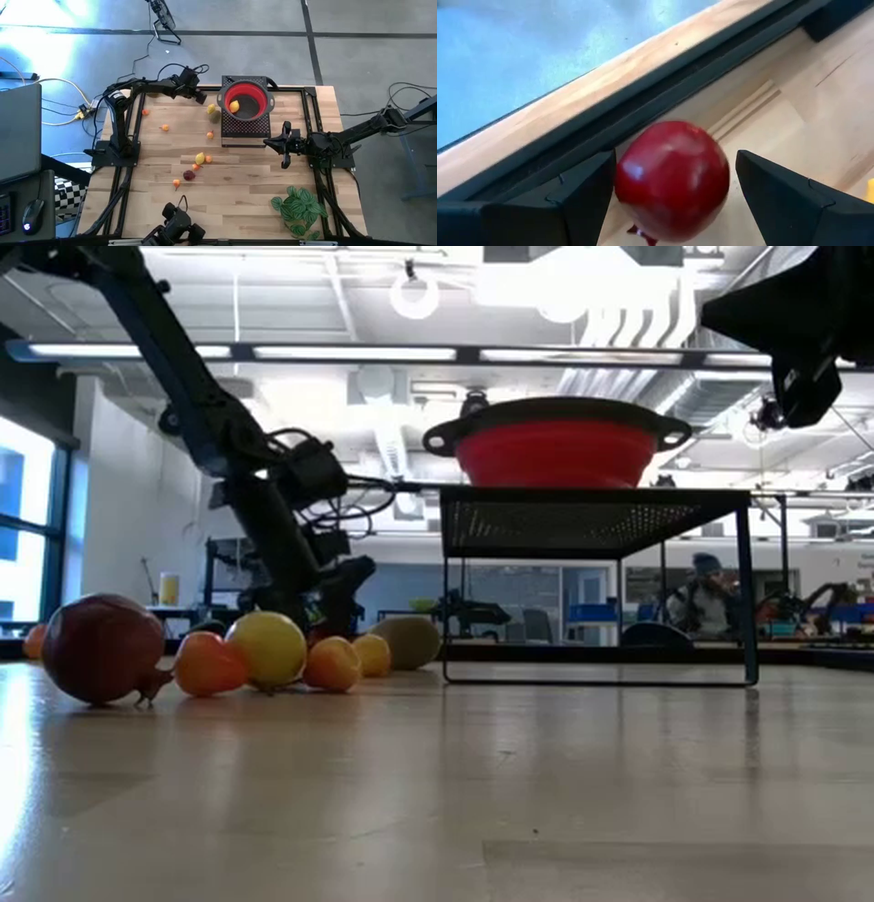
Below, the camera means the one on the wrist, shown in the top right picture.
The straight-line distance between the gripper tips and the dark red fruit at (x=672, y=179) is 1.0 inches.
